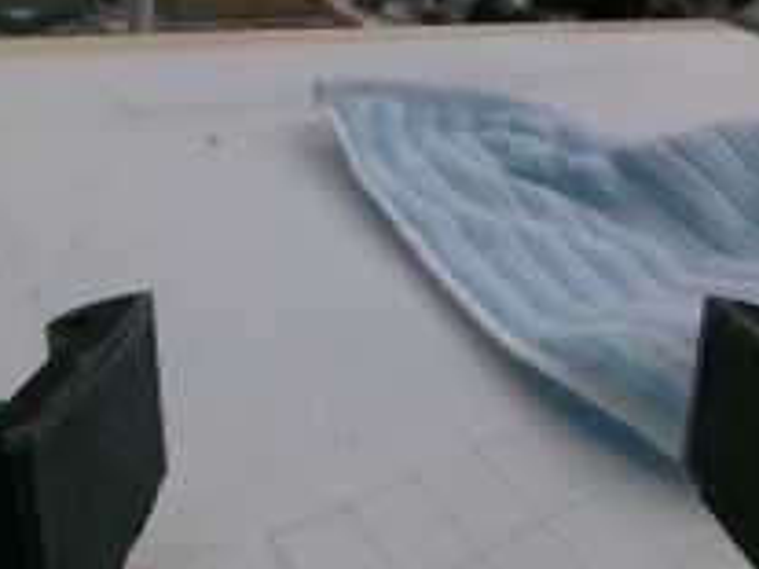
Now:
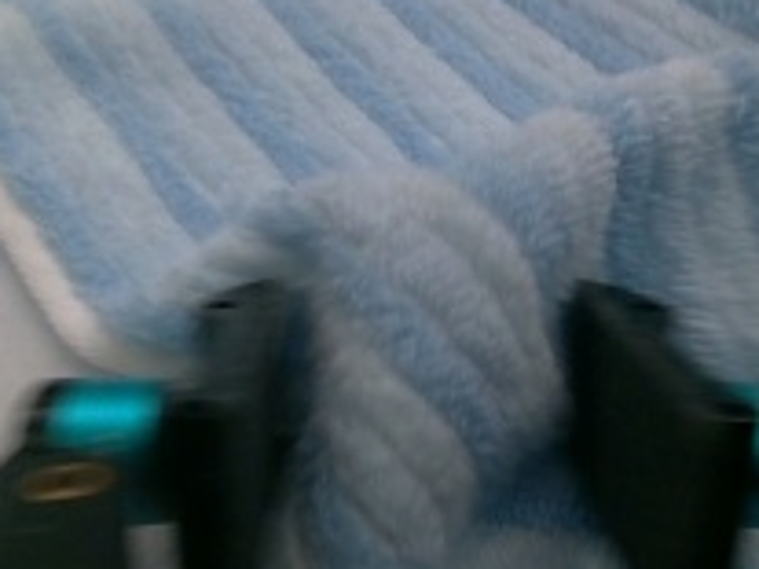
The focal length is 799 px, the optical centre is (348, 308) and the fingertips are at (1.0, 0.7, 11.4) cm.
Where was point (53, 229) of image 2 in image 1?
[476, 291]
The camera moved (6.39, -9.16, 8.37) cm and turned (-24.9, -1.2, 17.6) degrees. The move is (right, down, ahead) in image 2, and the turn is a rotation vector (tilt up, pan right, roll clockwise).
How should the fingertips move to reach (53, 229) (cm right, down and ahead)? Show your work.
Same point in image 1: (476, 291)
Lens distortion: small
Without the rotation = (476, 291) rotated by (24.9, 1.2, -17.6) degrees = (439, -127)
Shift in x = 439 - 53 = 386 px
Pixels from centre = 439 - 348 = 91 px
Depth = (focal length * move right - pixels from centre * move ahead) / shift = (799 * 6.39 - 91 * 8.37) / 386 = (5105.61 - 761.67) / 386 = 4343.94 / 386 = 11.3 cm
Right of the camera = (x - centre x) * depth / focal length = (53 - 348) * 11.3 / 799 = -4.2 cm
Down from the camera = (y - centre y) * depth / focal length = (229 - 308) * 11.3 / 799 = -1.1 cm
Offset = (right, down, depth) - fingertips = (-4.2, -1.1, 11.3) - (1.0, 0.7, 11.4) = (-5.2, -1.8, -0.1) cm
Between the fingers? no
